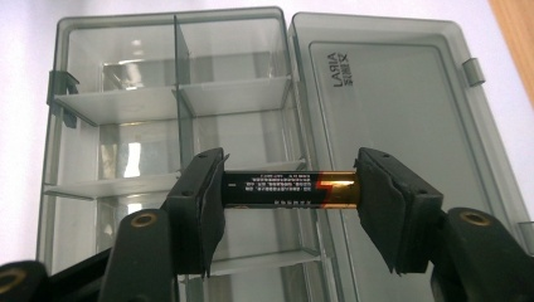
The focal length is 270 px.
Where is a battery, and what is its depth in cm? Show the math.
Position in the image: (255, 190)
Opposite edges: (222, 190), (359, 190)
Apparent size = 359 − 222 = 137 px
Physical size ≈ 4.3 cm
Distance from the camera = focal length × physical size / apparent size = 270 × 4.3 / 137 = 8.5 cm
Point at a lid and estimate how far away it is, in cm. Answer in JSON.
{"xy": [389, 78], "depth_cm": 20.4}
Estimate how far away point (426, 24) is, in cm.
20.8
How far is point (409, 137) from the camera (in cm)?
19.4
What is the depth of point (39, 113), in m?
0.18
